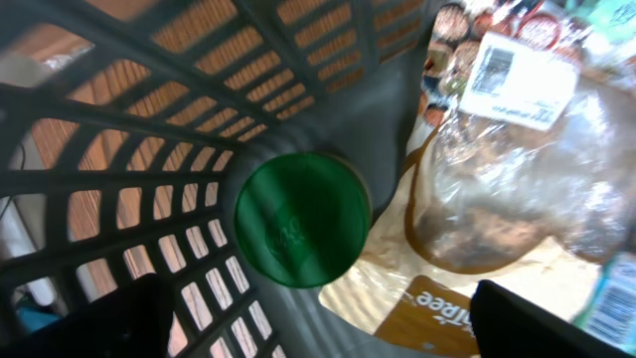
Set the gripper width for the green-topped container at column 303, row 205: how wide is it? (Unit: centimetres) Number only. 6.6
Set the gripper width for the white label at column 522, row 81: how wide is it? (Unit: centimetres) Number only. 3.7
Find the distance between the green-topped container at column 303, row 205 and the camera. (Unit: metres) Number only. 0.154
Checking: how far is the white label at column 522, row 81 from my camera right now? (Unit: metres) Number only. 0.166
